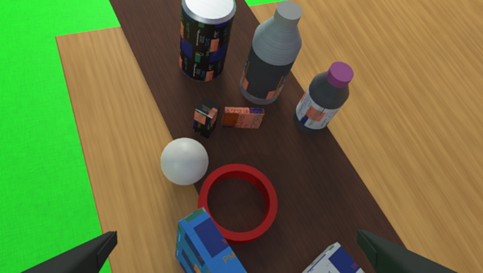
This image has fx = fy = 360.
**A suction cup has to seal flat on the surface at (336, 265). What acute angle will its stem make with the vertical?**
0°

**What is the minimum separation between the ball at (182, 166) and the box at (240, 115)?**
0.054 meters

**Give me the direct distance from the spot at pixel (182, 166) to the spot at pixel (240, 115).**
0.110 meters

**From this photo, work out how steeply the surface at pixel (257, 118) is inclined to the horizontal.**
90°

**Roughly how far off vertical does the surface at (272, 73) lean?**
0°

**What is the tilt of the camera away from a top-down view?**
30°

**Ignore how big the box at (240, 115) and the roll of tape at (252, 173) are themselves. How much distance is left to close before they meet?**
0.065 meters

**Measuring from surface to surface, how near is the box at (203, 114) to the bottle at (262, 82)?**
0.069 meters

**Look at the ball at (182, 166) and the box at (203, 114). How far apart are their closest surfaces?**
0.027 meters

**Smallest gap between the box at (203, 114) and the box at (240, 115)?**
0.008 meters

